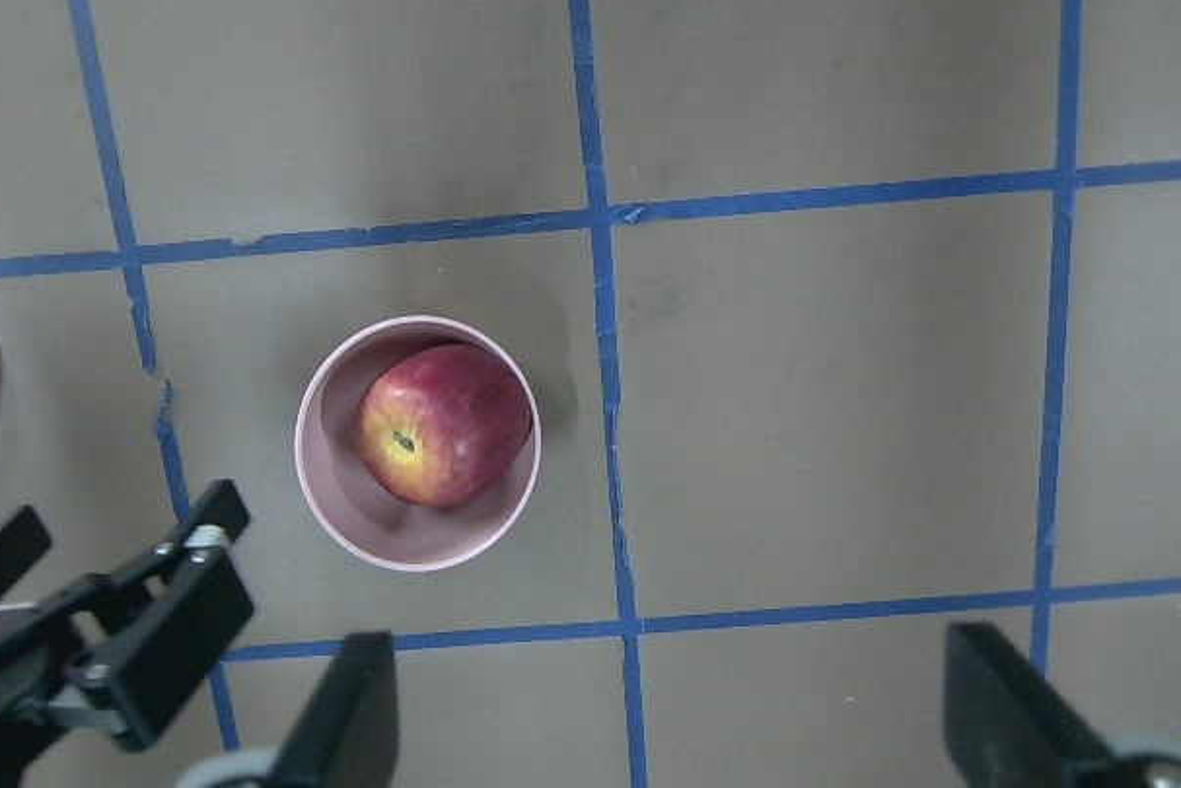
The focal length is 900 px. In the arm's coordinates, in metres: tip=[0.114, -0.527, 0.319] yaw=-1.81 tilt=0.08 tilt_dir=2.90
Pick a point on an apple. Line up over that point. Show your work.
Apple: pixel (444, 419)
Going straight down, the gripper lands at: (624, 320)
Gap right in the picture ≈ -0.087 m
Gap up in the picture ≈ -0.035 m
Picture right, in the arm's axes = (cos(yaw), sin(yaw)) = (cos(-1.81), sin(-1.81)) = (-0.237, -0.972)
Picture up, in the arm's axes = (-sin(yaw), cos(yaw)) = (0.972, -0.237)
Move = gap right · picture right + gap up · picture up = -0.087 · (-0.237, -0.972) + (-0.035) · (0.972, -0.237) = (-0.013, 0.093) m
Goal = tip + move = (0.114, -0.527) + (-0.013, 0.093) = (0.101, -0.434) m
Distance to move = √((-0.013)² + 0.093²) = 0.094 m
Lined up before moving (within 0.02 m)? 0.094 ≥ 0.02, so no
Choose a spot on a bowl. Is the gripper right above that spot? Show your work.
Bowl: pixel (392, 534)
Going straight down, the gripper lands at: (624, 320)
Gap right in the picture ≈ -0.124 m
Gap up in the picture ≈ -0.105 m
Picture right, in the arm's axes = (cos(yaw), sin(yaw)) = (cos(-1.81), sin(-1.81)) = (-0.237, -0.972)
Picture up, in the arm's axes = (-sin(yaw), cos(yaw)) = (0.972, -0.237)
Move = gap right · picture right + gap up · picture up = -0.124 · (-0.237, -0.972) + (-0.105) · (0.972, -0.237) = (-0.073, 0.145) m
Goal = tip + move = (0.114, -0.527) + (-0.073, 0.145) = (0.041, -0.382) m
Distance to move = √((-0.073)² + 0.145²) = 0.162 m
Lined up (within 0.02 m)? 0.162 ≥ 0.02, so no
